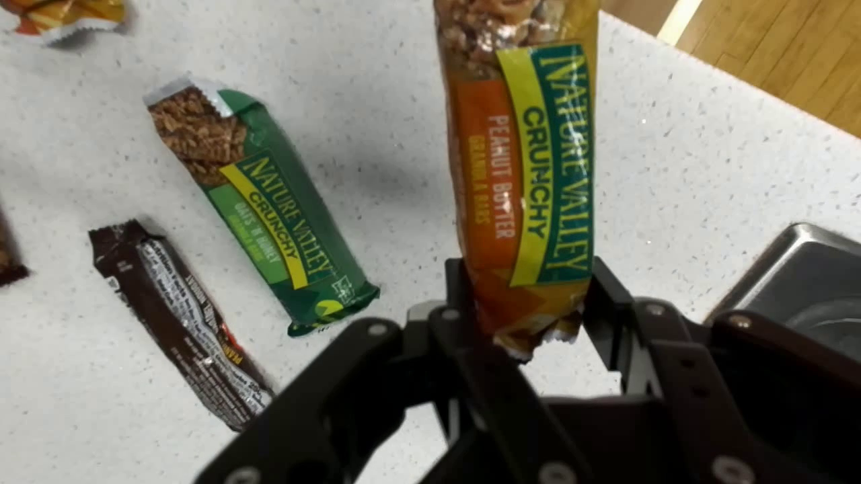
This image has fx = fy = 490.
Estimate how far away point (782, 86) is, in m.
1.054
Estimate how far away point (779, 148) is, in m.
0.233
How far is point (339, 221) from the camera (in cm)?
25.0
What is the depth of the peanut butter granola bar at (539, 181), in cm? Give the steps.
Actual size ~ 3.8 cm
Edges: (453, 181), (592, 181)
Apparent size = 592 - 453 = 139 px
Distance = focal length * actual size / apparent size = 490 * 3.8 / 139 = 13.4 cm
